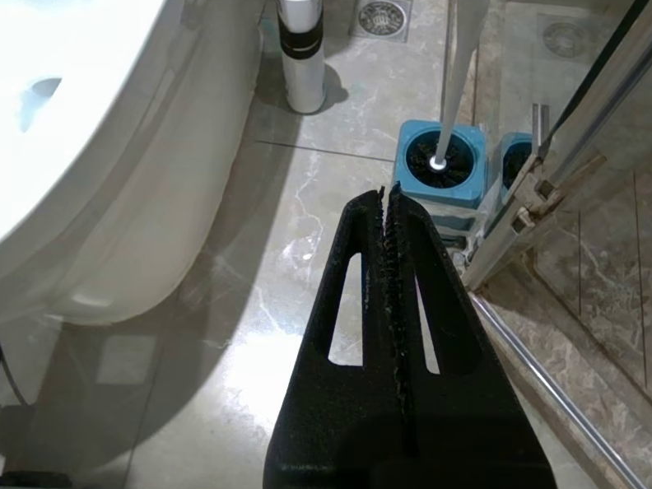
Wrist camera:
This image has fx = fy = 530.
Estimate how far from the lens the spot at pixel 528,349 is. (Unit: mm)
Close to 653 millimeters.
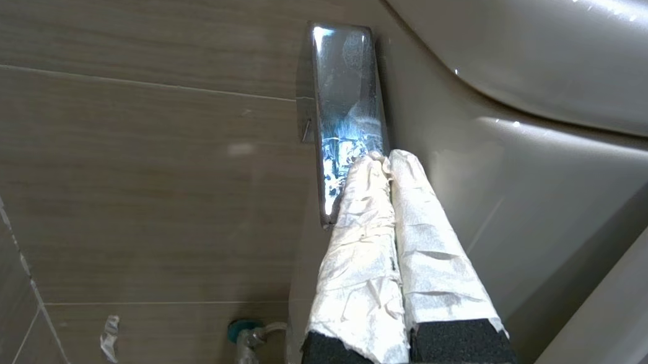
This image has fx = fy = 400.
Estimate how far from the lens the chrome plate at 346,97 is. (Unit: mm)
Close to 150 millimeters.
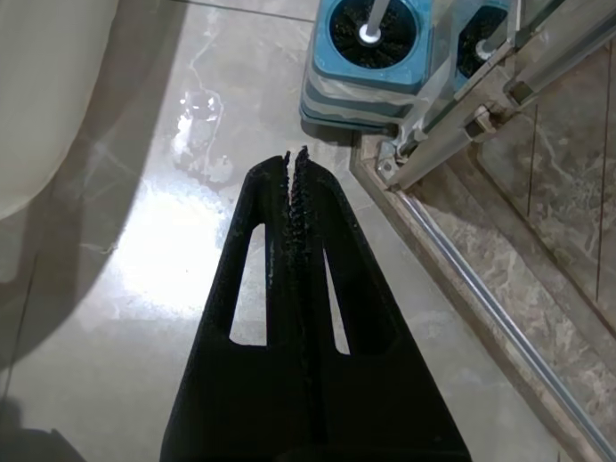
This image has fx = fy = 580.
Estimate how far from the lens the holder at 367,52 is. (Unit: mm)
Close to 529 millimeters.
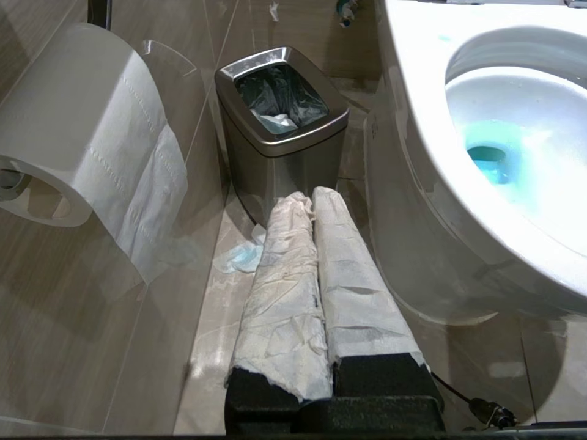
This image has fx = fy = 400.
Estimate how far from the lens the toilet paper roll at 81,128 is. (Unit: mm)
Close to 202 millimeters.
